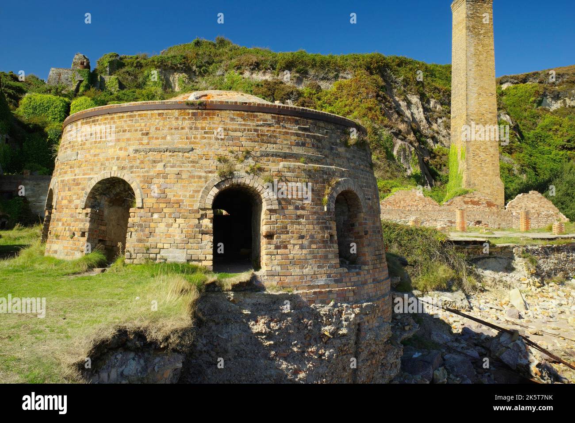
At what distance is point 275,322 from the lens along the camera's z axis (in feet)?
23.1

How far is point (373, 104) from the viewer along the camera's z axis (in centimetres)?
2980

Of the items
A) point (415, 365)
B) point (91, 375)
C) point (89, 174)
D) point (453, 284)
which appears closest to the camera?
point (91, 375)

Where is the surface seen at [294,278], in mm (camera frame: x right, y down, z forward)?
(135, 1315, 7363)

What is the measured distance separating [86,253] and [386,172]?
868 inches

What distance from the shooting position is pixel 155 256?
7.23 metres

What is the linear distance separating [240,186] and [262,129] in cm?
127

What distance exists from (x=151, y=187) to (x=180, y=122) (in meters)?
1.45

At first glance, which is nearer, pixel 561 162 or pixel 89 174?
pixel 89 174

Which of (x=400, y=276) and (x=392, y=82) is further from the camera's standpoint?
(x=392, y=82)

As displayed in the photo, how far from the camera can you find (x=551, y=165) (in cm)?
3641

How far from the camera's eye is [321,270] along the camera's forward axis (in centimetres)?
764

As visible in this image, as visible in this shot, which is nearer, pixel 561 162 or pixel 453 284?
pixel 453 284

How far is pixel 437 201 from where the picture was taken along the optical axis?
2800 centimetres

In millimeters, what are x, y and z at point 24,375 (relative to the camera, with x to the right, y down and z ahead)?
(-2697, 1678, 3836)

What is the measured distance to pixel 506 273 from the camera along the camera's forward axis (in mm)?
17719

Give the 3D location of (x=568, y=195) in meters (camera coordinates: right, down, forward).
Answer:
(22.92, -1.33, 30.50)

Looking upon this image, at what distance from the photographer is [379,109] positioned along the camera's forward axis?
97.0 feet

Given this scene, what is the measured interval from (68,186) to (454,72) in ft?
94.7

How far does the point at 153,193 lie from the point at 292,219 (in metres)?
2.78

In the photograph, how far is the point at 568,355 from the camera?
11.7m

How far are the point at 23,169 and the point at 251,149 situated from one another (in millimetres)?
26285

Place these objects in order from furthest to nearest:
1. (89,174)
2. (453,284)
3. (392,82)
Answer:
(392,82) → (453,284) → (89,174)
